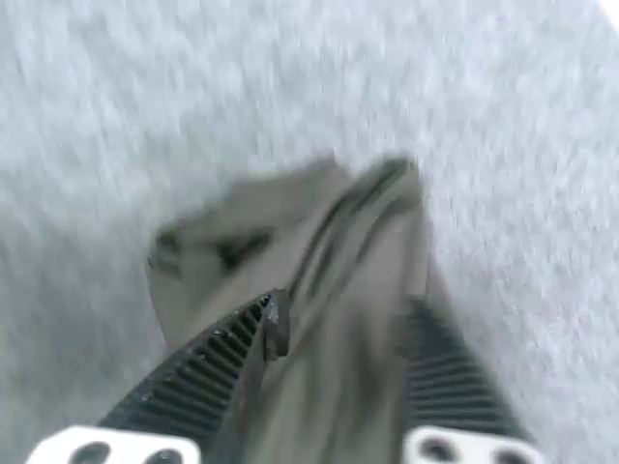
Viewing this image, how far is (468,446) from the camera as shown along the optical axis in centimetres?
7.3

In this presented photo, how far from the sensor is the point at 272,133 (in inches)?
9.37

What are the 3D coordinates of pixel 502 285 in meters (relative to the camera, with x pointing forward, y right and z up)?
(0.253, 0.113, -0.033)

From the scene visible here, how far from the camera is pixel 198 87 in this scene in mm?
233

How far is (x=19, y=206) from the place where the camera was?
0.208 metres

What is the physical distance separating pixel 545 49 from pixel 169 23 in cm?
22.6

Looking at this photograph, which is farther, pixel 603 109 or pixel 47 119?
pixel 603 109

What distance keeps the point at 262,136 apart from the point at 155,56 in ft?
0.226

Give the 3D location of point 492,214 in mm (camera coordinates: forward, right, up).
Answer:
(257, 109, 8)

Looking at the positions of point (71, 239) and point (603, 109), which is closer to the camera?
point (71, 239)

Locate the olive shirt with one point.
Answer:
[319,233]

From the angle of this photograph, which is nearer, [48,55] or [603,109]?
[48,55]

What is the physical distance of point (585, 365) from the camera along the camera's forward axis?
25.7cm

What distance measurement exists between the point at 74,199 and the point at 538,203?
0.837 ft

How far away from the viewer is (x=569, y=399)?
0.251 metres

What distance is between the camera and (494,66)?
0.876 ft

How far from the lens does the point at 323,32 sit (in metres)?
0.250

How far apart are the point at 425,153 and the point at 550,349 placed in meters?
0.133
